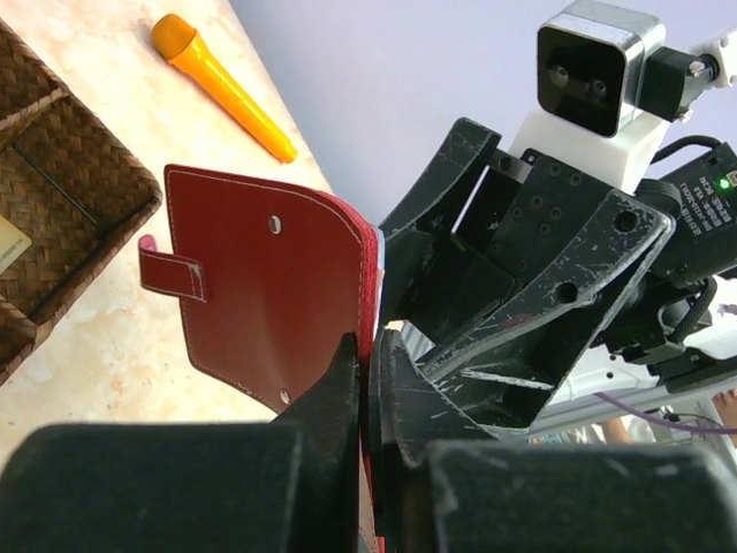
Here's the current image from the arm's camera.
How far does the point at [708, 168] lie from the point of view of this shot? 23.2 cm
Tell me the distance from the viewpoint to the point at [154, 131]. 51.7 cm
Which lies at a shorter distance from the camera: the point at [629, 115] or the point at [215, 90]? the point at [629, 115]
